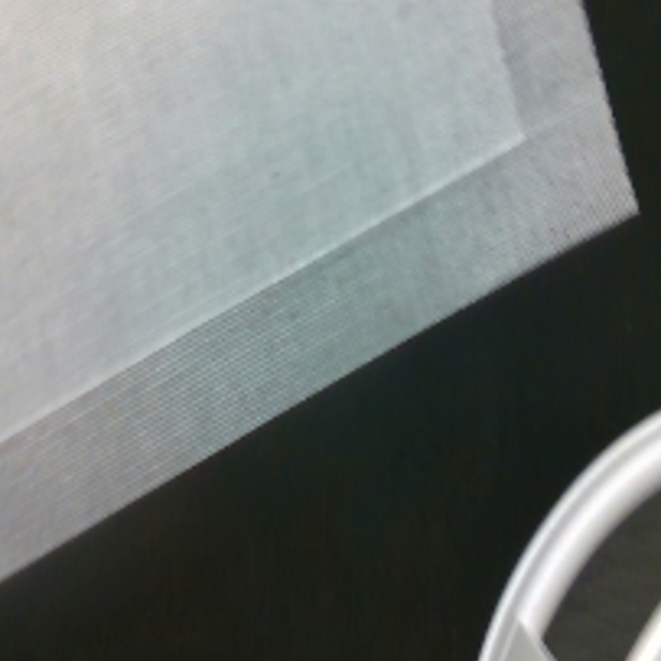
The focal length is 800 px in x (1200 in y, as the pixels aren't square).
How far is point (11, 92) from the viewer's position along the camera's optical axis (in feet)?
1.336

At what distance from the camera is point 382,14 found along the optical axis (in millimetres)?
406

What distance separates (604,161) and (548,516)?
0.396 ft

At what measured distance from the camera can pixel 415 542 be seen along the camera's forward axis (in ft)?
1.281

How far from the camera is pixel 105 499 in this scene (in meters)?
0.396

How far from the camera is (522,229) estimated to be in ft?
1.306

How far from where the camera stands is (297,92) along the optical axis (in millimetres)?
405

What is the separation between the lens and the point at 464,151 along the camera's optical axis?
1.316ft

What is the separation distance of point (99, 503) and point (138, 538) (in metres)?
0.023

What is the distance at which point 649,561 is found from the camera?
370 mm

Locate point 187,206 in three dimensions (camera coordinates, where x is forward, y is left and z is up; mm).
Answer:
(403, 72, 42)

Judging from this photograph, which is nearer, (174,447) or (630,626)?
(630,626)

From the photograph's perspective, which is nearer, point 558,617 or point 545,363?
point 558,617

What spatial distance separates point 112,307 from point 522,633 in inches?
8.67

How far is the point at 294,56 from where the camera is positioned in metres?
0.406

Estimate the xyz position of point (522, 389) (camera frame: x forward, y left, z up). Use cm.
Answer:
(39.3, -9.5, -1.9)

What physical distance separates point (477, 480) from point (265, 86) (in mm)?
169

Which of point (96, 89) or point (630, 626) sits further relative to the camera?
point (96, 89)

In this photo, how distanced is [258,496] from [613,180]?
20.5cm

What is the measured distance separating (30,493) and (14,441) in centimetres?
1.9

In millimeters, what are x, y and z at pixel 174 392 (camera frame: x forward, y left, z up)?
(398, 77, -20)
